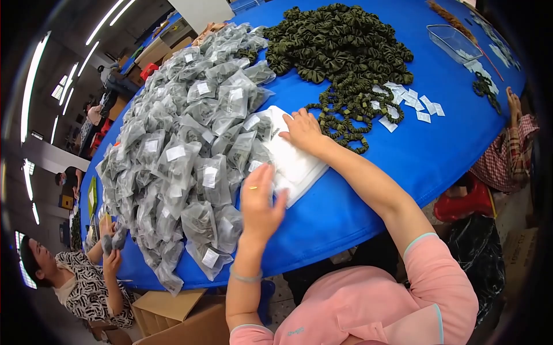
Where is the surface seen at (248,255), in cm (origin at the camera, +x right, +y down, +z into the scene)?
(-5.1, 15.5, 31.3)

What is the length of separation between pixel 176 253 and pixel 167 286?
155 millimetres

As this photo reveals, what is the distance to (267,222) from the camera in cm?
30.8

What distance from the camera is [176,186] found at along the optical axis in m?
0.379

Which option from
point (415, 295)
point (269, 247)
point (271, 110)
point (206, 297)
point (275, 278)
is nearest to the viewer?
point (415, 295)

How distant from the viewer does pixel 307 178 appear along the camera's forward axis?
0.422 metres

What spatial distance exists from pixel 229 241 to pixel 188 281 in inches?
10.09

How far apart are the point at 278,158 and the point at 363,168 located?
0.228m

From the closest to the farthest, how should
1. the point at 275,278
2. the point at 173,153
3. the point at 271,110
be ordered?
the point at 173,153, the point at 271,110, the point at 275,278

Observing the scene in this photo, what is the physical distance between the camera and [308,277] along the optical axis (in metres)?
0.519

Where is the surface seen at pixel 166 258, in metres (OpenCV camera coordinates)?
(-0.355, 0.274, 0.448)

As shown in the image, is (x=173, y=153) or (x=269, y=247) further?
(x=269, y=247)

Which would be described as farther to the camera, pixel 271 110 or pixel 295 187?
pixel 271 110

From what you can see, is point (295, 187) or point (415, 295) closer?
point (415, 295)

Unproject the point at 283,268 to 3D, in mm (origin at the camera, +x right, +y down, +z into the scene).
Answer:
(20, 230, 391)

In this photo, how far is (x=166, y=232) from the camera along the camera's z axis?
1.324 ft

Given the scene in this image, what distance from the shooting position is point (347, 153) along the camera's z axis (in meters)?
0.325

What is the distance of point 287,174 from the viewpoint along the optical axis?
44.1cm

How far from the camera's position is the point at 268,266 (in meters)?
0.407

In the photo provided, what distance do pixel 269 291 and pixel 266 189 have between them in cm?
109.2

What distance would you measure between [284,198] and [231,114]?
27.9cm

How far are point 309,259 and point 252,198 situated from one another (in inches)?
8.11

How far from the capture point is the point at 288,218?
42.0 cm
